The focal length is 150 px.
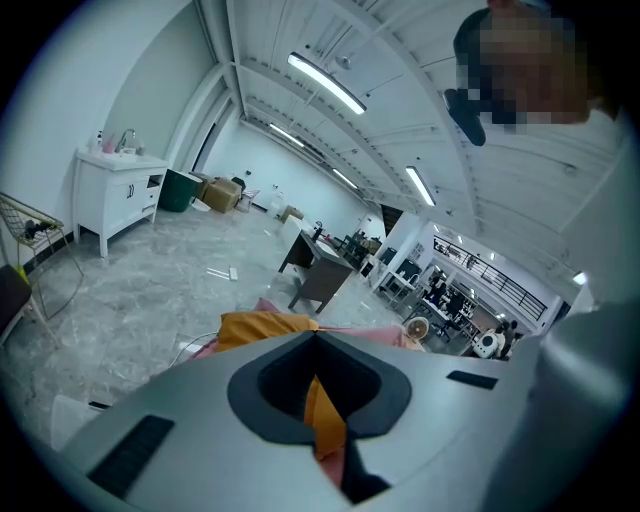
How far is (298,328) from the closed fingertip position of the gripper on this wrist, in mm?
546

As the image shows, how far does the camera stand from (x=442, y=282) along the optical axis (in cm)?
393.2

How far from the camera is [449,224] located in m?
3.187

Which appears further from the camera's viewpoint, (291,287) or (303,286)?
(291,287)

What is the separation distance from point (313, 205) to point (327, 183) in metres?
0.973

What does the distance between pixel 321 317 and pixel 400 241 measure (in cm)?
394.1

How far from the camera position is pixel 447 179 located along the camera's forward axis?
2.092 m

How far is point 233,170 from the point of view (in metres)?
4.343

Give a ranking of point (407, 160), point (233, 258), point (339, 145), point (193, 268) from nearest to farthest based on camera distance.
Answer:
point (193, 268) < point (233, 258) < point (407, 160) < point (339, 145)

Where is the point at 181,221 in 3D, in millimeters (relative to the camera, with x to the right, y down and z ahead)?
(-2106, -535, 1847)

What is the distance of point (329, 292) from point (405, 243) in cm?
357.2

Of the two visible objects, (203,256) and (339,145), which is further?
(339,145)

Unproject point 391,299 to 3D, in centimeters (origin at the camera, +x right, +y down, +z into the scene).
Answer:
(191.4, 112.7, 356.7)

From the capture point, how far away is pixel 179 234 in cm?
158.1

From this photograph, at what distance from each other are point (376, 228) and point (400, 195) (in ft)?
4.846

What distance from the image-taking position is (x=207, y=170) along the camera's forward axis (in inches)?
141.00

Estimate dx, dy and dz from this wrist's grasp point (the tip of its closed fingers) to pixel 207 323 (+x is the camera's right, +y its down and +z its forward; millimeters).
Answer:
(-843, 464, 835)

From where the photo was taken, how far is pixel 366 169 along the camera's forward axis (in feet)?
13.632

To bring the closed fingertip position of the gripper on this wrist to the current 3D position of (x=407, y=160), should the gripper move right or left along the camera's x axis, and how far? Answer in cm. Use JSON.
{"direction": "right", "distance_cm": 180.7}

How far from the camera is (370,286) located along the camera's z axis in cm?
433.4

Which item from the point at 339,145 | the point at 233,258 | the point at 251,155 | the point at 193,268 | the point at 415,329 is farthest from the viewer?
the point at 251,155

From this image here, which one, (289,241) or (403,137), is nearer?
(403,137)

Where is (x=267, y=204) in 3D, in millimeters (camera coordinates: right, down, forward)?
(-1795, -1866, 5166)

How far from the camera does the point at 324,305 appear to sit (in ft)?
6.061

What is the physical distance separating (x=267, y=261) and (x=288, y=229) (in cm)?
163.1

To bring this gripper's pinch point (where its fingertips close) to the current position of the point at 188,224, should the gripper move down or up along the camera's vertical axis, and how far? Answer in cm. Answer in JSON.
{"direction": "up", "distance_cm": 54.1}

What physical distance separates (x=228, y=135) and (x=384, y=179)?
5087mm
